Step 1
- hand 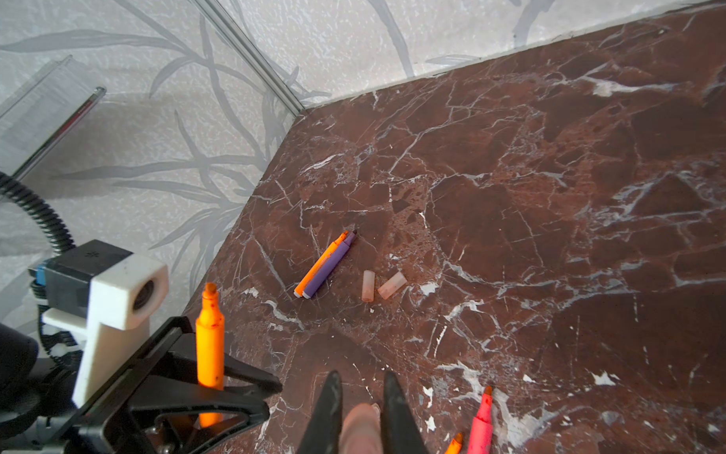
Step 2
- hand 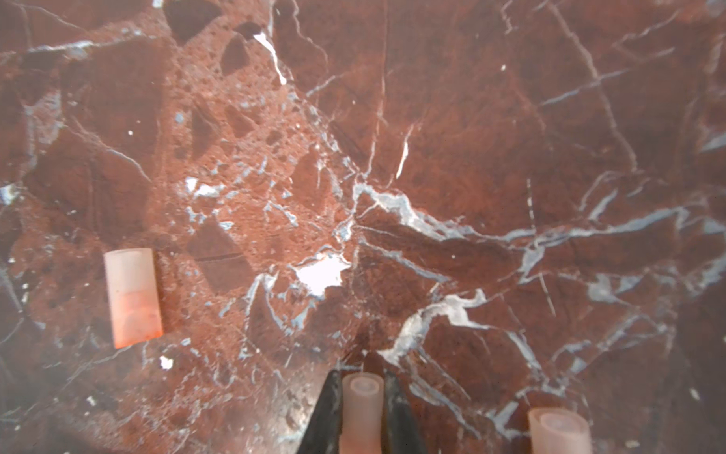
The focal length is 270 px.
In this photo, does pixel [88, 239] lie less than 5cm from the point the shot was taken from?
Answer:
no
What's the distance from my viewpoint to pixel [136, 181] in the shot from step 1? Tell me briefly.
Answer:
Looks like 57.0cm.
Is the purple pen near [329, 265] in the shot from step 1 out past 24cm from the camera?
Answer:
yes
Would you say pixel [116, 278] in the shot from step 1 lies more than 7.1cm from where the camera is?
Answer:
yes
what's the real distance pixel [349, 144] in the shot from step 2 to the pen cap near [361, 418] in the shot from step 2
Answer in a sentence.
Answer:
It's about 9.6cm.
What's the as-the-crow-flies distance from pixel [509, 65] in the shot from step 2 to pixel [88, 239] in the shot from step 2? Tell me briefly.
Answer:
Just about 19.7cm.
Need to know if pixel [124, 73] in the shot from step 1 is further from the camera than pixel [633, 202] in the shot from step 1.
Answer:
yes
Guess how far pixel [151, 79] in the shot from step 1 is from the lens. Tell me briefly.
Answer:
Around 57.0cm.
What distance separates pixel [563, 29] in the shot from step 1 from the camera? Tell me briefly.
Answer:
About 40.2cm.
